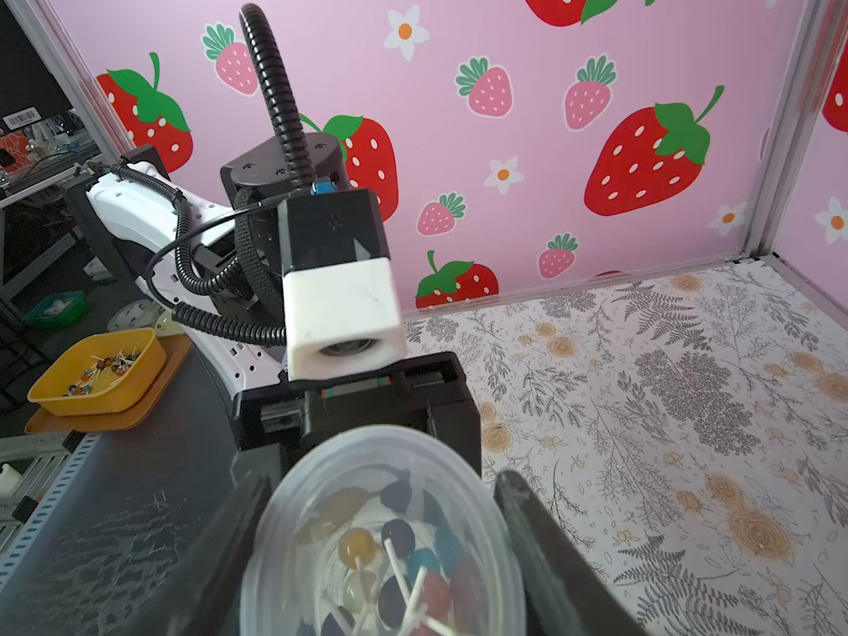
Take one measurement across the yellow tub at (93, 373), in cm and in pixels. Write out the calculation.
Actual span ≈ 26.5 cm
Opposite edges: (35, 383), (165, 365)
Apparent span = √((165 - 35)² + (383 - 365)²) = 131 px
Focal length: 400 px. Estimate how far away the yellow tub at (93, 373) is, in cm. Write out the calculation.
Distance from the camera = focal length · actual span / apparent span = 400 · 26.5 / 131 = 80.9 cm
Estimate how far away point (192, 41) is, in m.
0.587
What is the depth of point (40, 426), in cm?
79.0
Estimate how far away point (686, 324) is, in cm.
60.2
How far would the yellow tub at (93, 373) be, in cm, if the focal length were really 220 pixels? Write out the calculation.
Distance from the camera = focal length · actual span / apparent span = 220 · 26.5 / 131 = 44.5 cm
